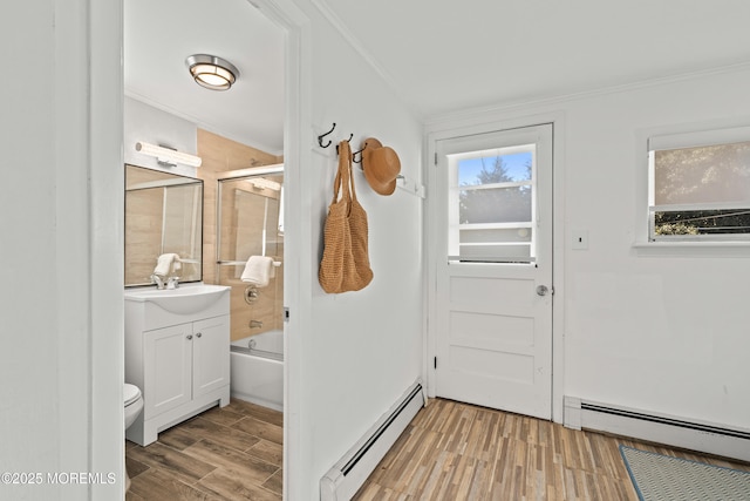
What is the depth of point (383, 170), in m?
1.783
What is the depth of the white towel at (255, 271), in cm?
291.8
